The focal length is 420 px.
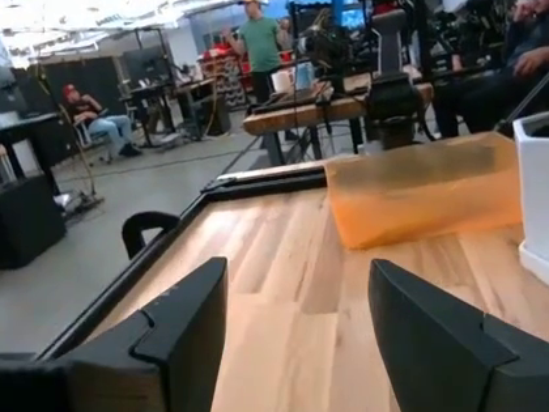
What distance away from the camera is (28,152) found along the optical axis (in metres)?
4.235

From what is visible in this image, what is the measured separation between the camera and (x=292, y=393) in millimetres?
330

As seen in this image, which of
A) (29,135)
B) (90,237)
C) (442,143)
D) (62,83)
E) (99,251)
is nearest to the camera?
(442,143)

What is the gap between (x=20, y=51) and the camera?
503.8 centimetres

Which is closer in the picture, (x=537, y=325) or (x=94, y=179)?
(x=537, y=325)

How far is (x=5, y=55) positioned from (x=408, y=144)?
5533 mm

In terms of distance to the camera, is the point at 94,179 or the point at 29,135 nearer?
the point at 29,135

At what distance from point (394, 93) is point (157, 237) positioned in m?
0.445

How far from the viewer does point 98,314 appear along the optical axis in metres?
0.493

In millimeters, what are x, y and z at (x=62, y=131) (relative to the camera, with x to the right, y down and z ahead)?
(-2309, -809, 4538)

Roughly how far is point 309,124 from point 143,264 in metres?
1.294

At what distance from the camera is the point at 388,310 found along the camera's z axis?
0.093m

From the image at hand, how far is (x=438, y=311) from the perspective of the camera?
77 millimetres

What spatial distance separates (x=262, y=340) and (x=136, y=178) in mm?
5213

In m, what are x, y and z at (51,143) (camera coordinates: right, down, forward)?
(-2.327, -0.655, 4.356)

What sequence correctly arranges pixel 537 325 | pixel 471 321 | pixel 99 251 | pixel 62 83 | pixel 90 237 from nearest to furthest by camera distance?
pixel 471 321 → pixel 537 325 → pixel 99 251 → pixel 90 237 → pixel 62 83

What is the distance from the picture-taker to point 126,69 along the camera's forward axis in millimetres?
5582

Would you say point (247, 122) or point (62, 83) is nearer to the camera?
point (247, 122)

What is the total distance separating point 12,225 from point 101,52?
3.159 m

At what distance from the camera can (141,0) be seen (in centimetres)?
536.9

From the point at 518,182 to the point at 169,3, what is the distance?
227.88 inches

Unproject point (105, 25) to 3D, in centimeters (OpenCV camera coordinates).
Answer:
(-215.8, -229.8, 532.5)

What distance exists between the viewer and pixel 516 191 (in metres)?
0.483
